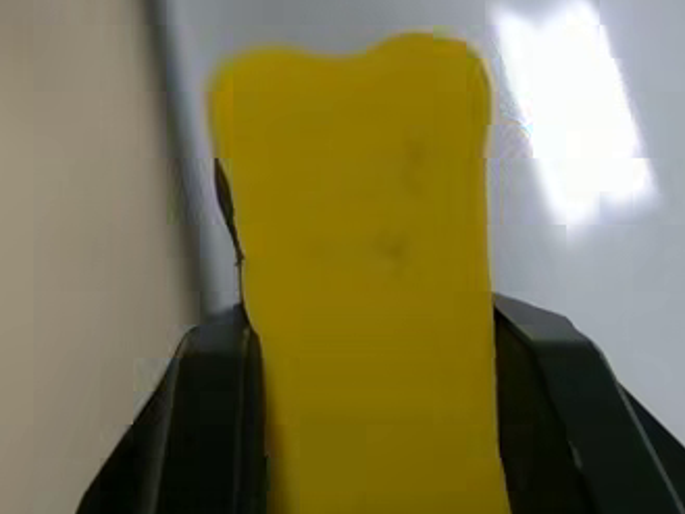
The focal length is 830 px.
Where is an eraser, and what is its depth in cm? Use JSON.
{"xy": [367, 323], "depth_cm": 8.4}
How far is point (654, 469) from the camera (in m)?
0.07
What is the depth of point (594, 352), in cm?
7.8
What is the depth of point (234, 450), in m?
0.07
